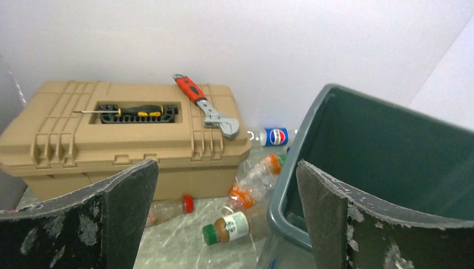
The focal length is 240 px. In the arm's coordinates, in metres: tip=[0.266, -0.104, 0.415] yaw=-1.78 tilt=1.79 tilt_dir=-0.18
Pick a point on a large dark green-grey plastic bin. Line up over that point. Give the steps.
Large dark green-grey plastic bin: at (390, 151)
Where the gripper would land: below the picture
Error right in the picture ≈ 0.300 m
Error up in the picture ≈ 0.210 m
Picture right, in the arm's axes = (cos(yaw), sin(yaw)) = (cos(-1.78), sin(-1.78)) = (-0.208, -0.978)
Picture up, in the arm's axes = (-sin(yaw), cos(yaw)) = (0.978, -0.208)
Move = error right × picture right + error up × picture up = 0.300 × (-0.208, -0.978) + 0.210 × (0.978, -0.208) = (0.143, -0.337) m
Goal = tip + move = (0.266, -0.104) + (0.143, -0.337) = (0.409, -0.441) m
Distance to move = √(0.143² + (-0.337)²) = 0.366 m
Lined up before the move (within 0.02 m)? 0.366 ≥ 0.02, so no
